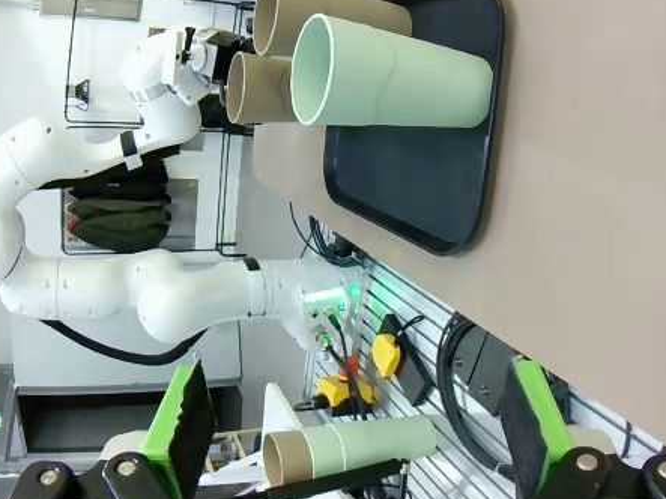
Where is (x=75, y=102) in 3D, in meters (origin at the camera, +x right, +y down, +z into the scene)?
(-2.003, -1.117, 3.800)

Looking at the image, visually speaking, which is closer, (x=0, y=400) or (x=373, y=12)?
(x=373, y=12)

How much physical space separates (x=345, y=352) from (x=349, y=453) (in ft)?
0.885

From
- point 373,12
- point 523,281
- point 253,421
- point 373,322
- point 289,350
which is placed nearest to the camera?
point 523,281

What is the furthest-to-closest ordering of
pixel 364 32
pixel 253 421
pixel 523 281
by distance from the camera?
pixel 253 421 → pixel 523 281 → pixel 364 32

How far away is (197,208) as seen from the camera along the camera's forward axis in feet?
14.366

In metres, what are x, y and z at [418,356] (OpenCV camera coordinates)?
(0.132, 0.168, 0.828)

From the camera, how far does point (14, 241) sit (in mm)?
818

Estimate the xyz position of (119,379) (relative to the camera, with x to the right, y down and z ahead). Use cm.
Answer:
(-193.0, 119.0, 459.1)

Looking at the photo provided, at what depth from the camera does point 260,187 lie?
4055 millimetres

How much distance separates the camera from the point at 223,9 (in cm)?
399.0

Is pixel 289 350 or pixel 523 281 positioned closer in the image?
pixel 523 281

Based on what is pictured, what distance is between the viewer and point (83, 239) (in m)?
3.919

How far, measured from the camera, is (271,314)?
1.000m

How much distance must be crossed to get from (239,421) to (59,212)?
2.441 m

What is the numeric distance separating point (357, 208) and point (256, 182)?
11.747 feet

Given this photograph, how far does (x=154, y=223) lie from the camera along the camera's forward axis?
402.3cm

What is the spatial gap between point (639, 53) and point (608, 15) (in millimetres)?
41

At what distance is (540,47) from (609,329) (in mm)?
224

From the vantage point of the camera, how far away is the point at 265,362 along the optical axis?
4.028 metres

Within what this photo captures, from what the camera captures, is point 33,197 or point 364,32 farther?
point 33,197

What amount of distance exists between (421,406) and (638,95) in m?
0.620

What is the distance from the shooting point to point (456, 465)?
0.739m
